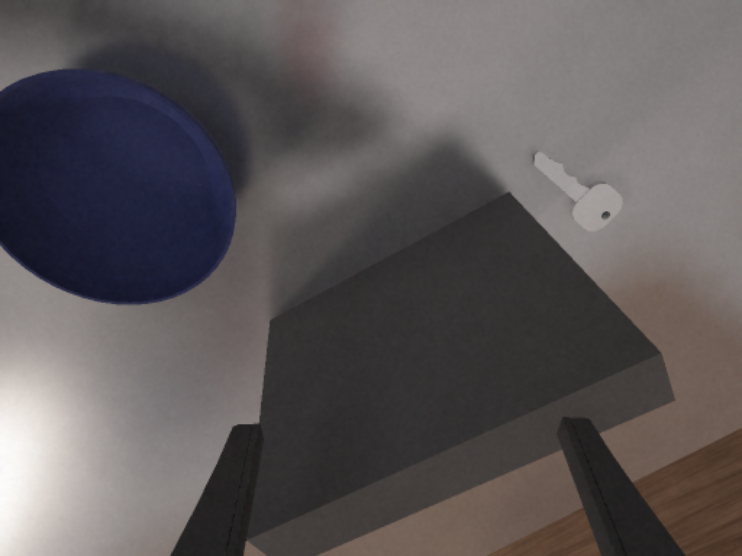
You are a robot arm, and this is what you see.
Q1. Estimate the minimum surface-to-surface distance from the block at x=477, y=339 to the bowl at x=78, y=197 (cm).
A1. 4.5cm

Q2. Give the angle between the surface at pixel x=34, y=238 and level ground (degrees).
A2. 65 degrees

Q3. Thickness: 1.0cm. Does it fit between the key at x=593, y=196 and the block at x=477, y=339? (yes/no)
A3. yes

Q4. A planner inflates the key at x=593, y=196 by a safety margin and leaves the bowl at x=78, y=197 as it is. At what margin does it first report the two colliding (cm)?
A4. 12.3cm

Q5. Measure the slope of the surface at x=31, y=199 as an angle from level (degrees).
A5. 50 degrees

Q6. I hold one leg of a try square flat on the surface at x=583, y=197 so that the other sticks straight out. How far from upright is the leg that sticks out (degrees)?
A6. 4 degrees

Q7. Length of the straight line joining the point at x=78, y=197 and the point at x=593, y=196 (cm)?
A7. 21.4cm

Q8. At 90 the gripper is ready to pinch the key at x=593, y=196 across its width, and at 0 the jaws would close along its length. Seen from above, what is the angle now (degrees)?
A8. 39 degrees

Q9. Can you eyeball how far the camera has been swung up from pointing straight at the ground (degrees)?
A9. 32 degrees

